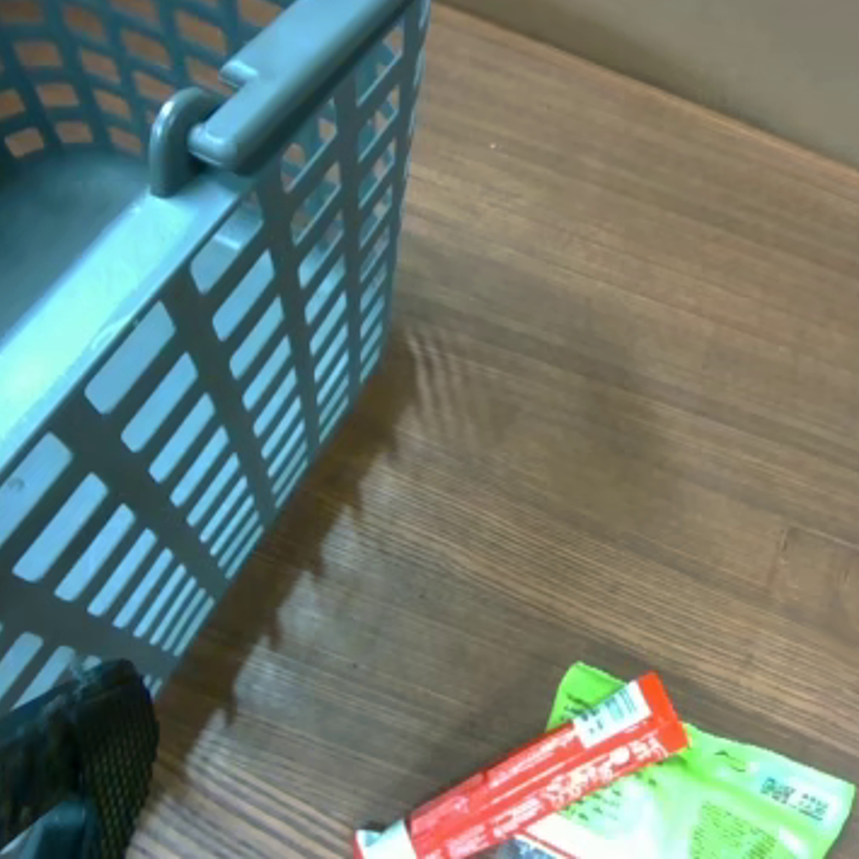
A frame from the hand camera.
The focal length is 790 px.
### left or right of the jaws: the red-white packet @ <625, 734>
Right.

### Which way, up or down in the wrist camera picture, should the jaws move so they point straight at the red-white packet @ <625, 734>?
I'd say down.

### What's the approach distance from the fingertips to the red-white packet @ <625, 734>? Roughly is fine.
17 centimeters more.

